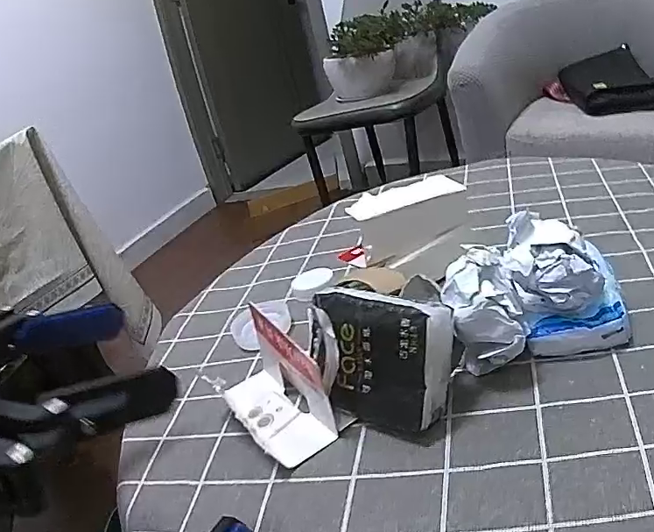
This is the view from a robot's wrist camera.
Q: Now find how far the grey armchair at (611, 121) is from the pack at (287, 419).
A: about 111.8 centimetres
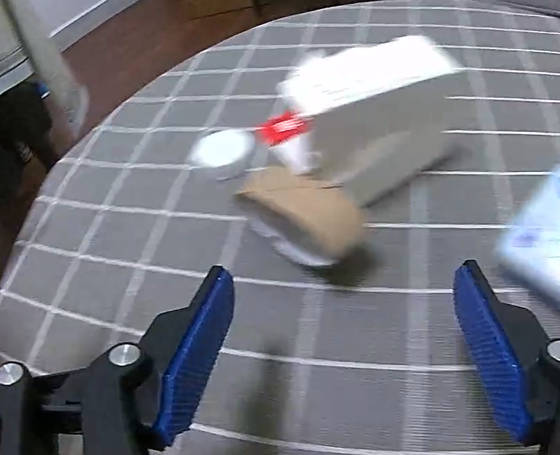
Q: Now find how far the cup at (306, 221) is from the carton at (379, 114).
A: about 5.4 centimetres
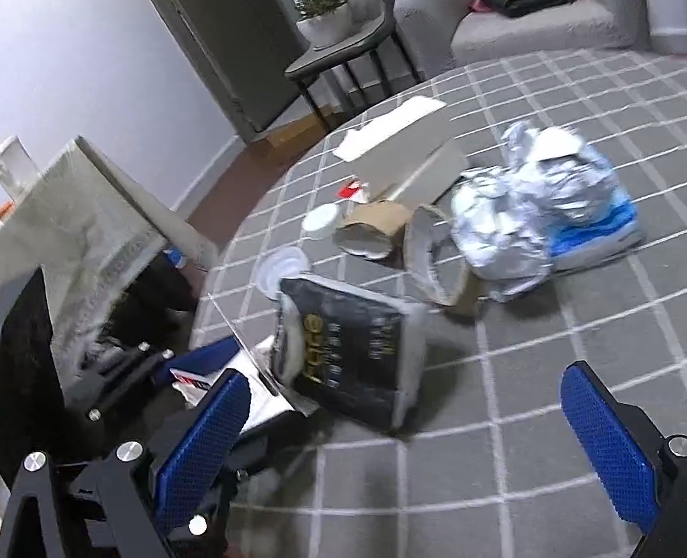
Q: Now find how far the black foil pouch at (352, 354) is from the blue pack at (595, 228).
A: about 12.3 centimetres
